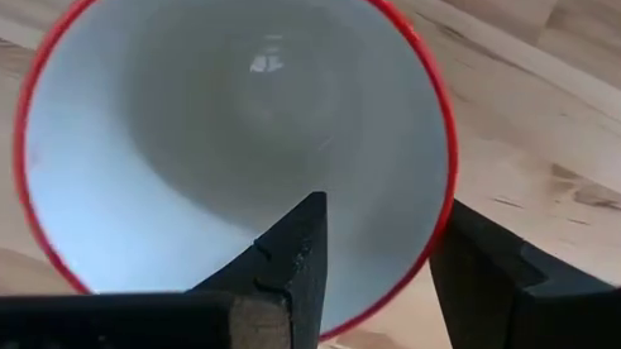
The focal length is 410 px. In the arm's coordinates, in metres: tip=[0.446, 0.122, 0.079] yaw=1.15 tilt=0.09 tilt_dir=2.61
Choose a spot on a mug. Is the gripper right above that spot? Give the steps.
Mug: at (233, 92)
Where the gripper would land: (380, 209)
Gap right in the image ≈ -0.050 m
Gap up in the image ≈ 0.023 m
Image right, in the arm's axes = (cos(yaw), sin(yaw)) = (cos(1.15), sin(1.15)) = (0.408, 0.913)
Image up, in the arm's axes = (-sin(yaw), cos(yaw)) = (-0.913, 0.408)
Move = gap right · image right + gap up · image up = -0.050 · (0.408, 0.913) + 0.023 · (-0.913, 0.408) = (-0.041, -0.036) m
Goal = tip + move = (0.446, 0.122) + (-0.041, -0.036) = (0.405, 0.086) m
Distance to move = √((-0.041)² + (-0.036)²) = 0.055 m
Lined up (within 0.02 m)? 0.055 ≥ 0.02, so no
